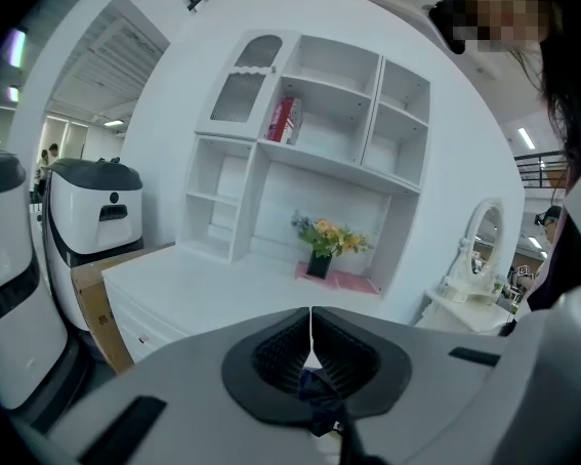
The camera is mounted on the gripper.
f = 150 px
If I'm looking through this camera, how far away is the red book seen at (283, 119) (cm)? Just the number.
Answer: 59.6
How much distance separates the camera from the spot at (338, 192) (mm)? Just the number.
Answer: 787
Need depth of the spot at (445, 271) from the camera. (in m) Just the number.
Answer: 0.809
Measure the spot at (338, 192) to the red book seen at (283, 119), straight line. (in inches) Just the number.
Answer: 17.7
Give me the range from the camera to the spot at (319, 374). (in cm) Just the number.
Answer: 20.3
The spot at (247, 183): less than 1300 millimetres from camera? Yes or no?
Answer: yes
